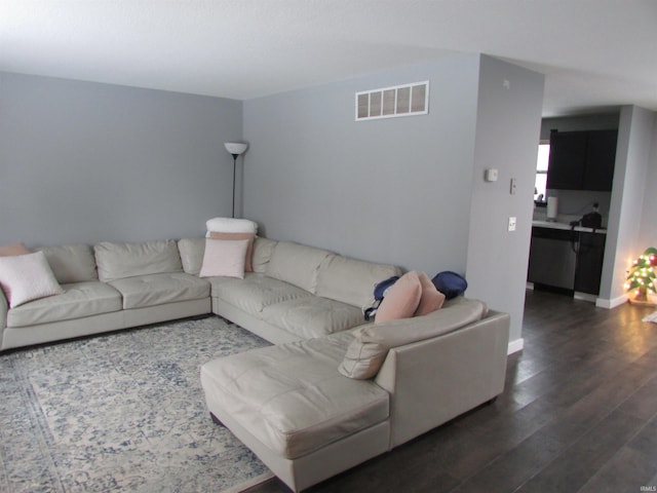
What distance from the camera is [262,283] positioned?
446cm

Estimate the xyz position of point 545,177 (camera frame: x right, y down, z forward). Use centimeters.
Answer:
(314, -100, 680)

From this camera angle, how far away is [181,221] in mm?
5383

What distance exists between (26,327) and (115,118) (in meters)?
2.24

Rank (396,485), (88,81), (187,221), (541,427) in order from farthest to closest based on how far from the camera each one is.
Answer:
(187,221) > (88,81) > (541,427) > (396,485)

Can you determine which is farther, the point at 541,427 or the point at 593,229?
the point at 593,229

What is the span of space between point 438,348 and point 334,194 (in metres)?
2.28

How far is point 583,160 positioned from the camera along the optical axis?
19.3 feet

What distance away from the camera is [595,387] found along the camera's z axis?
11.2ft

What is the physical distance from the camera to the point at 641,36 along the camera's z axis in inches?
101

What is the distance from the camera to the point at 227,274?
15.7 ft

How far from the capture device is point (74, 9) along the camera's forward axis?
8.21 ft

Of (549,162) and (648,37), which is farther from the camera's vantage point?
(549,162)

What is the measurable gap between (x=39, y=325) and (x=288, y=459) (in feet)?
8.90

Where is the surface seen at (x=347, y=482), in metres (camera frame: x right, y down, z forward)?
(0.09, 1.12, 2.25)

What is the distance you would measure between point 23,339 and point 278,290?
2.04 m

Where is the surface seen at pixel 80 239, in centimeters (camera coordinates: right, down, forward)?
(-249, -7, 473)

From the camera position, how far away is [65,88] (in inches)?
177

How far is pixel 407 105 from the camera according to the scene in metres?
3.67

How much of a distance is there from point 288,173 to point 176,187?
1.31 m

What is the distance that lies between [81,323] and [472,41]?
3.65 meters

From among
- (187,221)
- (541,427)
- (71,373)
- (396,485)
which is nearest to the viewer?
(396,485)

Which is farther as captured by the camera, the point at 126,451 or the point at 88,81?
the point at 88,81
